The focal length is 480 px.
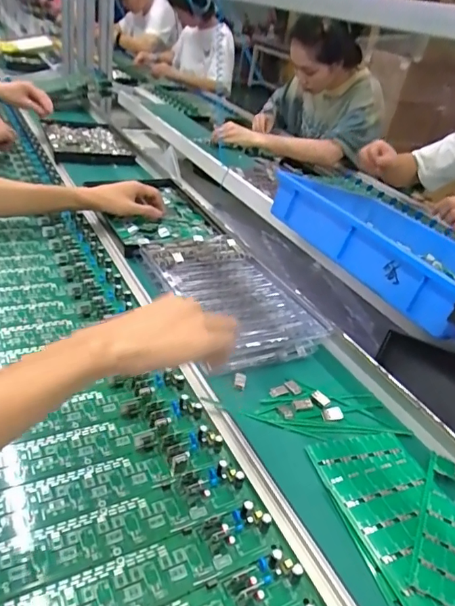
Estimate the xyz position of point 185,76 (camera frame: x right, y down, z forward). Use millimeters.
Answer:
(-195, -1049, 2220)

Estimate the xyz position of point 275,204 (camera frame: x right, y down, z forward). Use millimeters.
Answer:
(88, -178, 867)

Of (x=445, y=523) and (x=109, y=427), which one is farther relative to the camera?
(x=109, y=427)

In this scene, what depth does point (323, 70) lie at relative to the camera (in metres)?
1.383

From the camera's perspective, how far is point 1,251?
758mm

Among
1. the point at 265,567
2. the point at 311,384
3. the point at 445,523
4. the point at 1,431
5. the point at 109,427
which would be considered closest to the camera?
the point at 1,431

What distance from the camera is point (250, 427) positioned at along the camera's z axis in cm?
51.2

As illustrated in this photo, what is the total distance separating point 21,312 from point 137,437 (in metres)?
0.271

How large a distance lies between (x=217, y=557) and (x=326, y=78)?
1384 mm

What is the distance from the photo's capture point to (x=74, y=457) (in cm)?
45.8

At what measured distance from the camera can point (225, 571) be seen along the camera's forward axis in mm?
387

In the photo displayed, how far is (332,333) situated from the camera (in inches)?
24.38

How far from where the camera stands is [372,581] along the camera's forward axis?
38.8 cm

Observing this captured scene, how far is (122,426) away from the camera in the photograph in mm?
499

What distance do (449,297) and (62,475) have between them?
48.5cm

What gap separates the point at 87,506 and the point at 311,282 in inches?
27.77

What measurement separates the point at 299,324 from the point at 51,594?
41.1cm

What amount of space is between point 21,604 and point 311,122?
5.361 ft

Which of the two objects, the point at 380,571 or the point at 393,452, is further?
the point at 393,452

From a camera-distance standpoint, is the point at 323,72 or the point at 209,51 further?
the point at 209,51

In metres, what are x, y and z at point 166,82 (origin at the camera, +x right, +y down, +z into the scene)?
(-0.287, -1.034, 2.258)

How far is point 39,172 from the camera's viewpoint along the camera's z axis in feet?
3.406

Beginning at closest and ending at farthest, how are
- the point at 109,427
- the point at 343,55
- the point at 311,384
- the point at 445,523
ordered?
the point at 445,523, the point at 109,427, the point at 311,384, the point at 343,55
